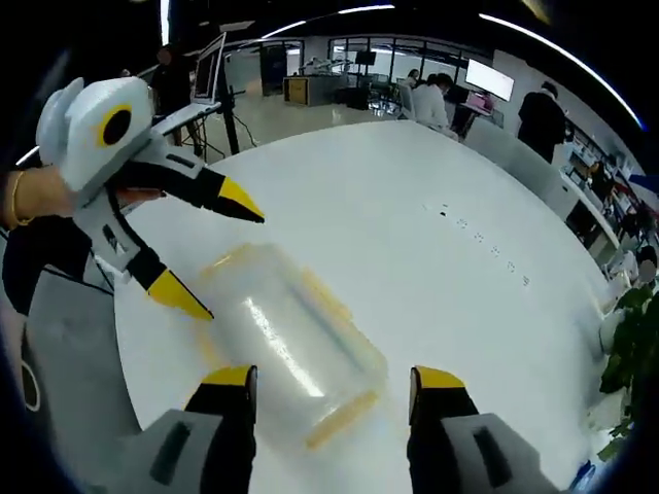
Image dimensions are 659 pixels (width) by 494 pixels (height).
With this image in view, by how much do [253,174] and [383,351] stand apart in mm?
431

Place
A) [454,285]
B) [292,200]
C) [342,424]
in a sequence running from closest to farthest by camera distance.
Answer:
1. [342,424]
2. [454,285]
3. [292,200]

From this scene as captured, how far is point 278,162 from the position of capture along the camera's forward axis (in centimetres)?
46.9

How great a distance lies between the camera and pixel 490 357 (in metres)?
0.204

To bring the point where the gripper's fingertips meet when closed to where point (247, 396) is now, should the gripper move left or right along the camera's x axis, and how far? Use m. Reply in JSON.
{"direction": "left", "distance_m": 0.044}

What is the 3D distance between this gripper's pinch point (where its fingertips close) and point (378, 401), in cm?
10.8

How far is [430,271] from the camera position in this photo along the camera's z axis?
285 millimetres

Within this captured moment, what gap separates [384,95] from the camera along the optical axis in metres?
3.370

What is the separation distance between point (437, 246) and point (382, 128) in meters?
0.616

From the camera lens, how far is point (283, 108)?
3.545 m

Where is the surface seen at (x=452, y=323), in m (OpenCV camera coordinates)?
(0.153, 0.077, 0.236)

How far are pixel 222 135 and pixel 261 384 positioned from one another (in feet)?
11.017

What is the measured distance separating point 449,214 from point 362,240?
0.655 feet

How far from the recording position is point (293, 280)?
270 mm

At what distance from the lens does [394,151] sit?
0.536 m

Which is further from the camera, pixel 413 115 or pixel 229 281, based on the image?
pixel 413 115

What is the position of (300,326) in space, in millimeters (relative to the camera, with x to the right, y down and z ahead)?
(-35, 71, 233)

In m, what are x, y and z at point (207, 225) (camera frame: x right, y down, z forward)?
(-0.215, -0.065, 0.329)

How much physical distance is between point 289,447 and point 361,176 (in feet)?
1.545

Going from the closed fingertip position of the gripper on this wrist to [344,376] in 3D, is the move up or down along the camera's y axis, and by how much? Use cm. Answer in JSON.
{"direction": "down", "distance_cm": 6.1}

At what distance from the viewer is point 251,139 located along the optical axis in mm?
2371

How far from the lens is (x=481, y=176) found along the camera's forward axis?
1.688 ft

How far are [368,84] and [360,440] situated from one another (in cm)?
503.3

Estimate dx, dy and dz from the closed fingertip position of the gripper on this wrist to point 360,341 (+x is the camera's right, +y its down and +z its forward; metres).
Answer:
(0.021, 0.030, 0.097)

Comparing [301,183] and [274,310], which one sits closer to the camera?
[274,310]

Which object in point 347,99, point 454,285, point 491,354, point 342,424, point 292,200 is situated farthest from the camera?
point 347,99

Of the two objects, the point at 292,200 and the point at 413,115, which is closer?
the point at 292,200
